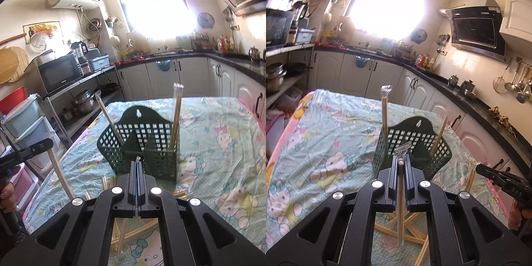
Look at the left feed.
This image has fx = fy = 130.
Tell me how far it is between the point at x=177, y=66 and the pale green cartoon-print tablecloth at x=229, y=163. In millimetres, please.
The segment joining the point at x=177, y=66 and the pale green cartoon-print tablecloth at x=229, y=163 has a length of 1489 millimeters.
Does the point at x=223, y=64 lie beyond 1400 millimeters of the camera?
no
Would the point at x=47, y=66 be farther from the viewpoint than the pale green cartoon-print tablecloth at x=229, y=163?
yes
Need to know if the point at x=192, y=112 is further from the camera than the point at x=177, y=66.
no
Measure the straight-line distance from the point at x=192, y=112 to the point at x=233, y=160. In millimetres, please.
The point at x=192, y=112 and the point at x=233, y=160 are 272 millimeters apart.
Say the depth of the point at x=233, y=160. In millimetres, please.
The camera sees the point at x=233, y=160 at a depth of 244 millimeters.
